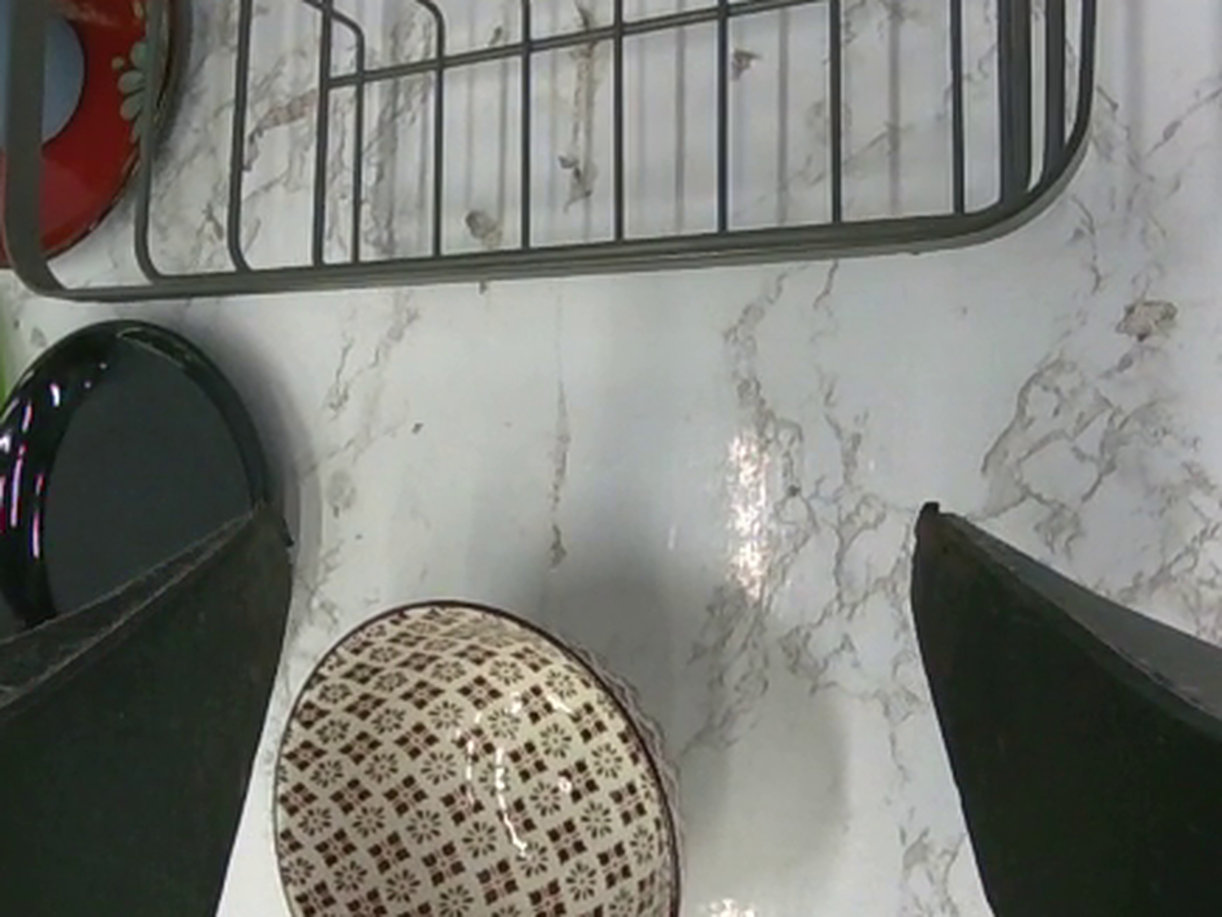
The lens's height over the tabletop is 11.4 inches.
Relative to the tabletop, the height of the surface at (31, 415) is 0.7 inches.
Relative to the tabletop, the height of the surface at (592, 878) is 2.7 inches.
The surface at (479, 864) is 2.9 inches above the tabletop.
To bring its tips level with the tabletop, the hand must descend 6.1 inches.
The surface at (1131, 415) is 0.0 inches above the tabletop.
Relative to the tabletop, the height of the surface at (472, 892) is 2.9 inches.
